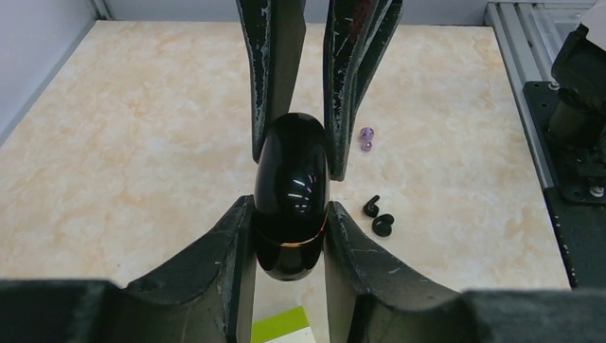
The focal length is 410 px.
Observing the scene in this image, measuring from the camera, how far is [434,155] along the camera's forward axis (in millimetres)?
512

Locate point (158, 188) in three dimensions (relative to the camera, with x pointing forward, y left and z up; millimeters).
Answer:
(499, 178, -20)

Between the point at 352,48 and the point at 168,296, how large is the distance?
0.287 feet

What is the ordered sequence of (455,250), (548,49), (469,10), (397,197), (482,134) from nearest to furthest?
(455,250), (397,197), (482,134), (548,49), (469,10)

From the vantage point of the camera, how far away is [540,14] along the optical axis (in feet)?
2.23

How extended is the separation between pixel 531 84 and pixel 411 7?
10.72 inches

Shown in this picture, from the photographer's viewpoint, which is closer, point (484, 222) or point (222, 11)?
point (484, 222)

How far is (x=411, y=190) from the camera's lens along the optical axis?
0.48m

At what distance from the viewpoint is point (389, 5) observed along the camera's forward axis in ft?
0.46

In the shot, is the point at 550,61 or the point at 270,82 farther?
the point at 550,61

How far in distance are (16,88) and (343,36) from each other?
0.68 metres

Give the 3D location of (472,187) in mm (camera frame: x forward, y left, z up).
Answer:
(481, -196, -18)

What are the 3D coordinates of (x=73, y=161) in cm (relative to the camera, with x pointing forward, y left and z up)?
(53.2, 30.7, 1.3)

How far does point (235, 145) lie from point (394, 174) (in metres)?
0.21

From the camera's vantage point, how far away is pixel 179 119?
572 millimetres

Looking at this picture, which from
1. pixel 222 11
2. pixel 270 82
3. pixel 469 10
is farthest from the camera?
pixel 222 11

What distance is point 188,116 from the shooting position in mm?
575

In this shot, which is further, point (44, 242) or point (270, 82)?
point (44, 242)

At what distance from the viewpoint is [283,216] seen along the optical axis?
116 millimetres

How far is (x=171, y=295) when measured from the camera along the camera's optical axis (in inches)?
2.63

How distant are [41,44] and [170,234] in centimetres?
45.0

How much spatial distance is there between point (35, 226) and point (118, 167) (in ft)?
0.38

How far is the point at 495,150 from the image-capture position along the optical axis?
51.3 cm
